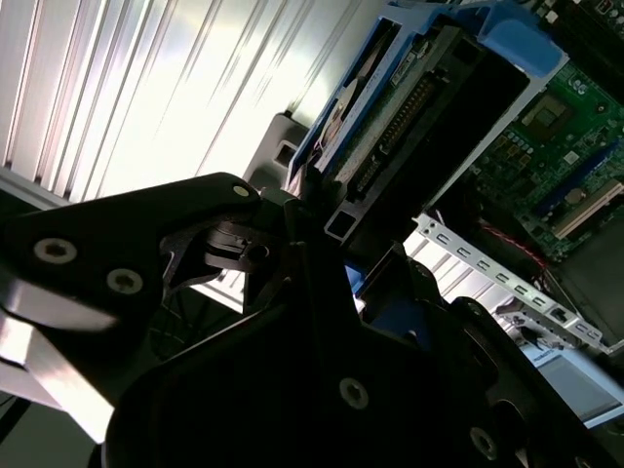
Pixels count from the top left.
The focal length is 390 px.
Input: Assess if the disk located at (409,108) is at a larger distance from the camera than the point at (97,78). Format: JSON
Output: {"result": false}
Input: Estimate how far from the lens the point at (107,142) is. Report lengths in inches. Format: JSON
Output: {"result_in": 18.9}
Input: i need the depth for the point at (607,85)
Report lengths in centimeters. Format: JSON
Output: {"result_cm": 38.2}
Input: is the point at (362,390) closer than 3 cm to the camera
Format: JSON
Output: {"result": false}
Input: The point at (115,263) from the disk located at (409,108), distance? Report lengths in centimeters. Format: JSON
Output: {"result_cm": 9.4}
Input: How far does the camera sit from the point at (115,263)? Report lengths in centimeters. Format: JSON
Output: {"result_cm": 7.1}
